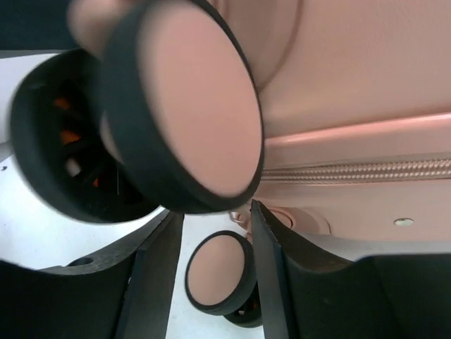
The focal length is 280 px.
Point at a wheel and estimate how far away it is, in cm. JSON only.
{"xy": [220, 277], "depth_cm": 17.2}
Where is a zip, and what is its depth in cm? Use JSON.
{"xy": [416, 171], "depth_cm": 9.2}
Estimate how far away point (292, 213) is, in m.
0.175
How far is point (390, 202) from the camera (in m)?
0.120
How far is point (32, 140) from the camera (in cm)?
6.9
